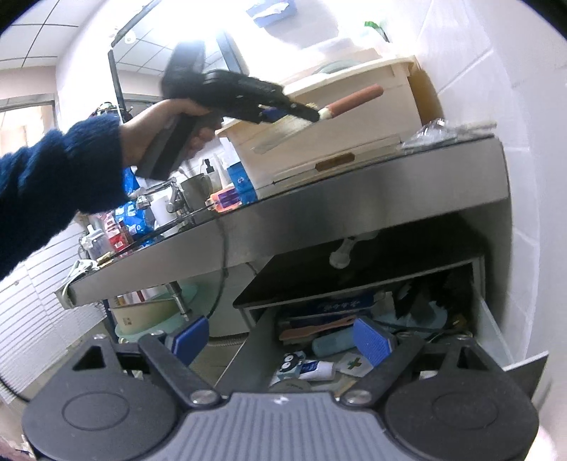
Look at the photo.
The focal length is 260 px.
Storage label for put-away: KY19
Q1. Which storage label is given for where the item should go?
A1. The item should go to the place labelled KY19.

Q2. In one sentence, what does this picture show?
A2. A kitchen with a metal counter above an open drawer full of assorted items, with a gripper in the foreground and a person's arm holding a black device on the left.

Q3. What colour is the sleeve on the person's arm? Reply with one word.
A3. Blue

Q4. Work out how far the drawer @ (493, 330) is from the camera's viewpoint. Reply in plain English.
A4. Around 10.1 in.

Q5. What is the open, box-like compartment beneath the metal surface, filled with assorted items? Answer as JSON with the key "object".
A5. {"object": "drawer"}

